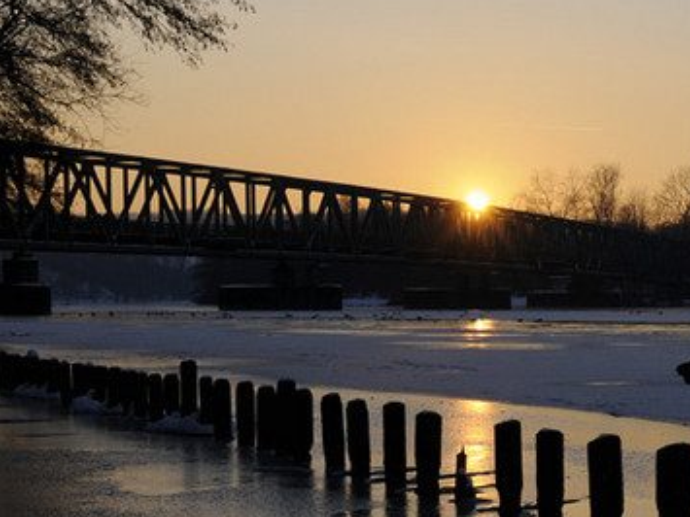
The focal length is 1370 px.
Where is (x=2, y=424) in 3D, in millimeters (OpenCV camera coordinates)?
(-5159, 2578, 22112)

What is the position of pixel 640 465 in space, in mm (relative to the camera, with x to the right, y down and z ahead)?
(3193, 2255, 14557)

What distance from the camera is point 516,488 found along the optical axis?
38.1ft

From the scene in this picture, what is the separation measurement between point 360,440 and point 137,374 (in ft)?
31.7

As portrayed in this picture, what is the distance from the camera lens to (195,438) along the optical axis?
19.5 metres

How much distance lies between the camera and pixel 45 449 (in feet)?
60.0

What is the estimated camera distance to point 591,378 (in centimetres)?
2882

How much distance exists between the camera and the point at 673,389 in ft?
81.9

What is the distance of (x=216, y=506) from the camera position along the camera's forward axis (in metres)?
12.9

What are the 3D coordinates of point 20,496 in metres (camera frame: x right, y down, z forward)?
(-3.07, 2.30, 13.78)

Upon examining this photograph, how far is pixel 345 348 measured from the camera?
153 ft

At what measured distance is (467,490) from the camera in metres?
13.0

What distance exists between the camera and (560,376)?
29.7 m
